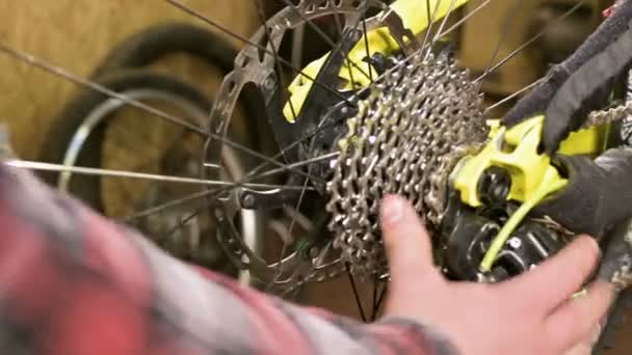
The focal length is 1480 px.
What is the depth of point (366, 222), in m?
0.892
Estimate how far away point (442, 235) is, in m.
0.937
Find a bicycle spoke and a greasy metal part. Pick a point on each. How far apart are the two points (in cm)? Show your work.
Bicycle spoke: pixel (137, 174), depth ≈ 88.9 cm
Greasy metal part: pixel (402, 152), depth ≈ 90.5 cm
Offset across the image ≈ 16.1 cm
Depth offset = 90.5 - 88.9 = 1.6 cm
Total distance = √(offset across the image² + depth offset²) = √(16.1² + 1.6²) = 16.2 cm
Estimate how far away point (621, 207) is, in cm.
98.2
